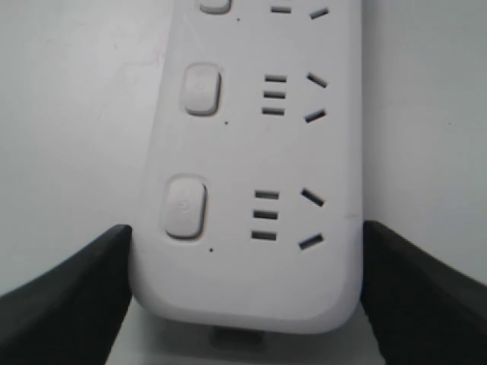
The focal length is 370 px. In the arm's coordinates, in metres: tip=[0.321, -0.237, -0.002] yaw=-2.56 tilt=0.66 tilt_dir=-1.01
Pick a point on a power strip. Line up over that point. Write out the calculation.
Power strip: at (247, 232)
Spot straight below the gripper: (247, 265)
Error right in the image ≈ -0.001 m
Error up in the image ≈ 0.008 m
Image right, in the arm's axes = (cos(yaw), sin(yaw)) = (cos(-2.56), sin(-2.56)) = (-0.836, -0.549)
Image up, in the arm's axes = (-sin(yaw), cos(yaw)) = (0.549, -0.836)
Move = error right × image right + error up × image up = -0.001 × (-0.836, -0.549) + 0.008 × (0.549, -0.836) = (0.005, -0.006) m
New position = tip + move = (0.321, -0.237) + (0.005, -0.006) = (0.326, -0.243) m
Length of the move = √(0.005² + (-0.006)²) = 0.008 m
Lined up before moving (within 0.02 m)? 0.008 < 0.02, so yes
